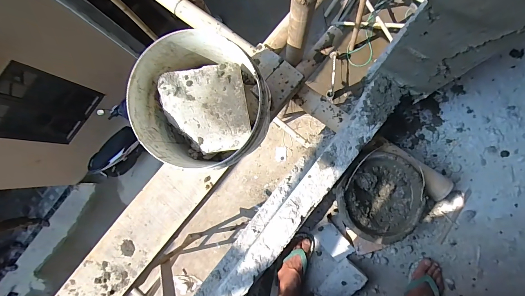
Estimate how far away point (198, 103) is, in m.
0.618
